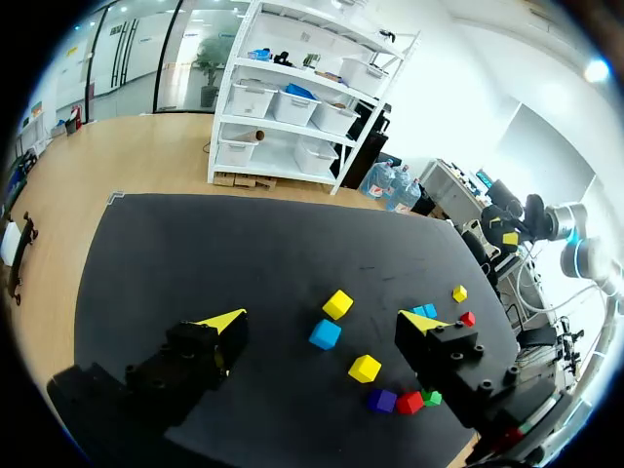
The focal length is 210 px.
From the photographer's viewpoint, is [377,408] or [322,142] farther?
[322,142]

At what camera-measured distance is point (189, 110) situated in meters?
2.177

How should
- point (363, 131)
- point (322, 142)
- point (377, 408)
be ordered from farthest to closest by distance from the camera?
point (322, 142)
point (363, 131)
point (377, 408)

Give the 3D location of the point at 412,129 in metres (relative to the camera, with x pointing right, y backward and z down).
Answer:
(1.100, -2.041, -1.311)

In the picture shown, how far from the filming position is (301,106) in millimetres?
1198

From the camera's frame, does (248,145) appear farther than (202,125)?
No

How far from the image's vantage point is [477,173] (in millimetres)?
2495

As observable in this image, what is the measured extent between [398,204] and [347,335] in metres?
2.061

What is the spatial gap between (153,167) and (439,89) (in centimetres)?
306.8

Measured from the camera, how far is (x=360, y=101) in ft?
5.258

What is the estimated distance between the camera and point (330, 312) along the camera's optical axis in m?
0.303

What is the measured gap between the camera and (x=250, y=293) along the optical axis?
0.279 metres

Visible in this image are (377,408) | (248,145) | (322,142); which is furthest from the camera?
(322,142)

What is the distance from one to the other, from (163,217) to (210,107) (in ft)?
10.227

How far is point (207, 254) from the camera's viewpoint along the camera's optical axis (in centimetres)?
28.8

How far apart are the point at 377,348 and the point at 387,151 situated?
242.8 centimetres

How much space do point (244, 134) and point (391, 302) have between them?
1480 millimetres

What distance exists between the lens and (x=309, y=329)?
0.919 ft

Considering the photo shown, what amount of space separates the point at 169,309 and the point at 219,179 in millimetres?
1488

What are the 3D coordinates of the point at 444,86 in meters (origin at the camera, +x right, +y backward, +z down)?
(1.432, -1.572, -1.774)

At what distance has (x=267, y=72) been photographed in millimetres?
1239

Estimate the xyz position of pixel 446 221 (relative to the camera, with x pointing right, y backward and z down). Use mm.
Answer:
(562, -803, -74)

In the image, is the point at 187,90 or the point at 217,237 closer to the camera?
the point at 217,237
